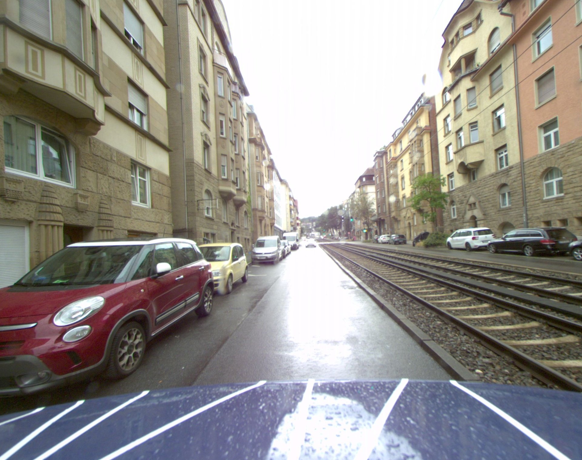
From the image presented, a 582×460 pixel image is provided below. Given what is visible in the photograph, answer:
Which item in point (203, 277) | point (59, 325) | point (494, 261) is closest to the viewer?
point (59, 325)

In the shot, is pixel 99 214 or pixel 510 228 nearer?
pixel 99 214

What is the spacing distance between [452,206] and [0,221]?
35.0m

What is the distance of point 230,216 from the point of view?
2404 cm

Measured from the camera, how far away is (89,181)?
30.2ft

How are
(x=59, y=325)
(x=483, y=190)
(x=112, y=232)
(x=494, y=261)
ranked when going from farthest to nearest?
(x=483, y=190) → (x=494, y=261) → (x=112, y=232) → (x=59, y=325)

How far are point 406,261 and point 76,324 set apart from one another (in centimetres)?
1508

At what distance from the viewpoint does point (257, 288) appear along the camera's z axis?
981 cm

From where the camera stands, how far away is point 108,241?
9625 mm

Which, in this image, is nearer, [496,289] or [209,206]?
[496,289]

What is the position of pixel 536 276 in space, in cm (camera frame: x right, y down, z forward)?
(803, 153, 835)

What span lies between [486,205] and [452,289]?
71.1 feet

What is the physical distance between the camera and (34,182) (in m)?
7.69

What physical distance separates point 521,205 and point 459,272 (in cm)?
1423

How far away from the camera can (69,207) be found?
8.42 meters

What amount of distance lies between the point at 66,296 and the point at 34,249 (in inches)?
204

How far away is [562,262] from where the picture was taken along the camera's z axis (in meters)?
11.4

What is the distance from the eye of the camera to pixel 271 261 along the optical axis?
17.4 metres

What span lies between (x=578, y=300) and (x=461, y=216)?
83.3 feet

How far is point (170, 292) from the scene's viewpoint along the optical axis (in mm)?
4408

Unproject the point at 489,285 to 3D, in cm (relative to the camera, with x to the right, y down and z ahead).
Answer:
(597, 166, 776)

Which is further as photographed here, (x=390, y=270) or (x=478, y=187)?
(x=478, y=187)

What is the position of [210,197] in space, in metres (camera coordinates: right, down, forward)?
(-5.56, -2.22, 20.11)
